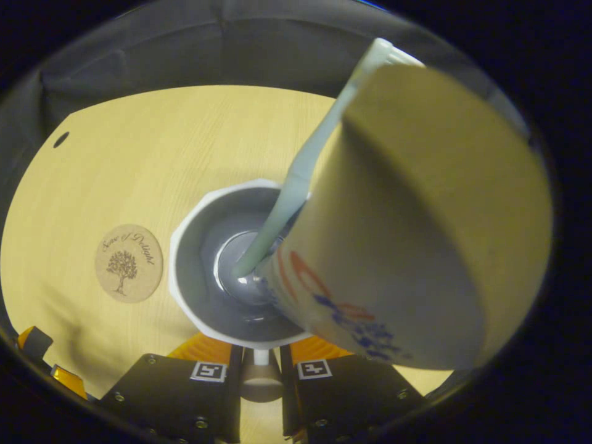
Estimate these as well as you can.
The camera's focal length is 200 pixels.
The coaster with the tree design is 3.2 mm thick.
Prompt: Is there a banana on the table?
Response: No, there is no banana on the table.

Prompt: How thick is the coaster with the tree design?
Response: The coaster is 3.2 mm thick.

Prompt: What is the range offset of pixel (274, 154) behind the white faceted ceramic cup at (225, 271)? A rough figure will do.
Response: Around 4 in.

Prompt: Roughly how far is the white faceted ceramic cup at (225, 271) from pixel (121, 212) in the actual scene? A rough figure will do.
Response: Around 6 in.

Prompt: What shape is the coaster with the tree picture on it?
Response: Round, like a disc

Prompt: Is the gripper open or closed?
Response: The gripper is mostly closed, with its jaws on either side of the cup's handle.

